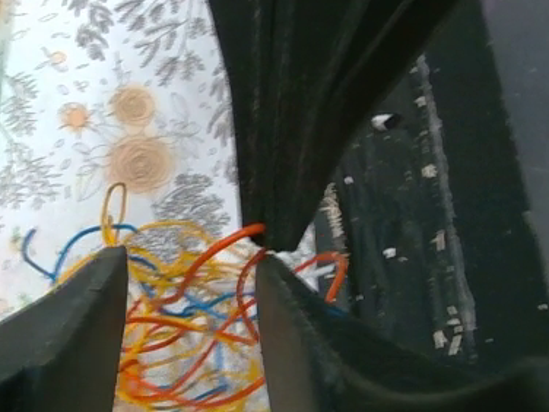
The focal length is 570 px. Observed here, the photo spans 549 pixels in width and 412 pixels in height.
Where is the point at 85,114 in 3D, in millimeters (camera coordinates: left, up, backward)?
(124, 60, -362)

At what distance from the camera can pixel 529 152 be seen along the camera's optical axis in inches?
16.02

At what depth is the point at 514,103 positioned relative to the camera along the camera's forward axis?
16.50 inches

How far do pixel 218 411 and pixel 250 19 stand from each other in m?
0.259

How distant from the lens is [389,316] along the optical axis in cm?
35.6

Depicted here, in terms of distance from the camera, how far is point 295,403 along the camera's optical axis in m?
0.088

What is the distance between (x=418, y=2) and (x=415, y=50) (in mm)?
11

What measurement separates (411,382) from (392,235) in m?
0.309

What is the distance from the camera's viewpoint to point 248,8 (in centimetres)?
10.1

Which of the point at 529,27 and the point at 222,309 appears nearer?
the point at 222,309

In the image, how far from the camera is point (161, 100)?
1.228 feet

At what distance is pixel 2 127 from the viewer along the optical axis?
1.144 feet

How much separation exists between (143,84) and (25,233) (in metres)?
0.126

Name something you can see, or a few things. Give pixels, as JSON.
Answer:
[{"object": "cables", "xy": [178, 344]}]

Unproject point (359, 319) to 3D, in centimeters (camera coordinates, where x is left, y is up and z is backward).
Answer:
(-5.0, -6.7, -35.3)

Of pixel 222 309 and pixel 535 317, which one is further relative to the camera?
pixel 535 317

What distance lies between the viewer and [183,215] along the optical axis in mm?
350
